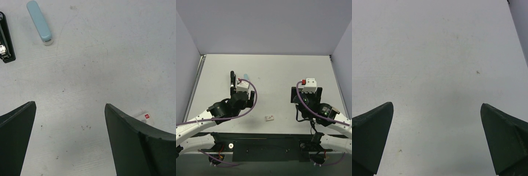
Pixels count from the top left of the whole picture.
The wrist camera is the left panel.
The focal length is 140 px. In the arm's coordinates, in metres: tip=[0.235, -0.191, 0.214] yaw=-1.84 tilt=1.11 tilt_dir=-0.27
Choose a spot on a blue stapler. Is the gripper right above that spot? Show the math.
Blue stapler: pixel (39, 22)
Spot straight below the gripper: (73, 115)
Error right in the picture ≈ -0.086 m
Error up in the picture ≈ 0.224 m
Picture right, in the arm's axes = (cos(yaw), sin(yaw)) = (cos(-1.84), sin(-1.84)) = (-0.266, -0.964)
Picture up, in the arm's axes = (-sin(yaw), cos(yaw)) = (0.964, -0.266)
Move = error right · picture right + error up · picture up = -0.086 · (-0.266, -0.964) + 0.224 · (0.964, -0.266) = (0.239, 0.023) m
New position = tip + move = (0.235, -0.191) + (0.239, 0.023) = (0.474, -0.168) m
Distance to move = √(0.239² + 0.023²) = 0.240 m
Lined up (within 0.02 m)? 0.240 ≥ 0.02, so no
